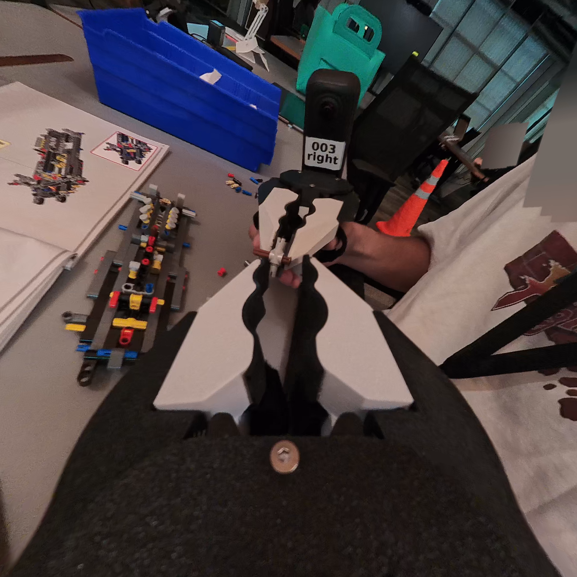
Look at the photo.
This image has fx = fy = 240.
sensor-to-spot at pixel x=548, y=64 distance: 440.8 cm.
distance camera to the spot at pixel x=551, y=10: 383.2 cm.
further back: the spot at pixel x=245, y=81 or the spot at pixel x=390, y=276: The spot at pixel x=245, y=81.
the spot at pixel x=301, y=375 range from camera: 23.6 cm.
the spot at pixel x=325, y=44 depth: 96.2 cm.
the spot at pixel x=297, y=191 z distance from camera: 22.8 cm.
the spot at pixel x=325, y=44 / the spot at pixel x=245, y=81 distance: 73.1 cm.
